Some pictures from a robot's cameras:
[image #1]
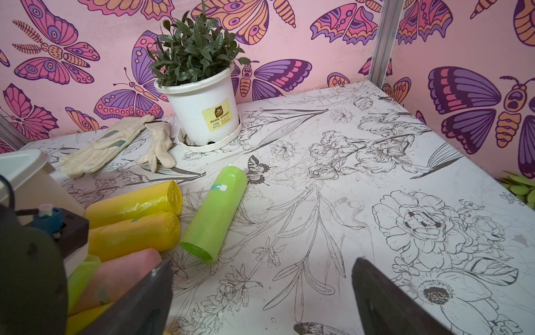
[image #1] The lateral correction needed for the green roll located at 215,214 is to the left.
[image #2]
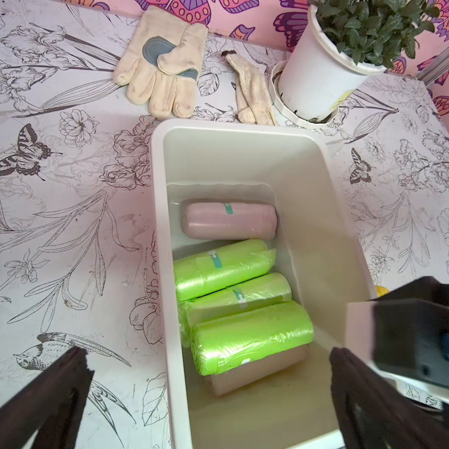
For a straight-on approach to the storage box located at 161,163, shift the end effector 47 millimeters left and 25 millimeters up.
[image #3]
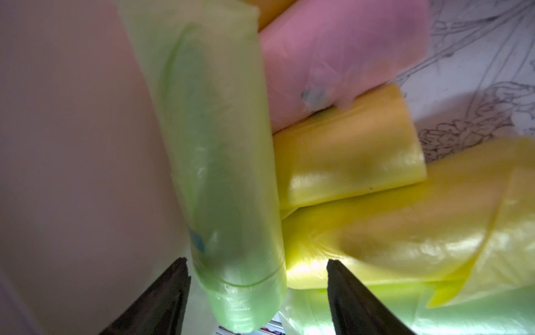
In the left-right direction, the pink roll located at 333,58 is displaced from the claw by 31 millimeters right.
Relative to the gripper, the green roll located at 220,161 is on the left.
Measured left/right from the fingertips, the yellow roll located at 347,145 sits 41 millimeters right.
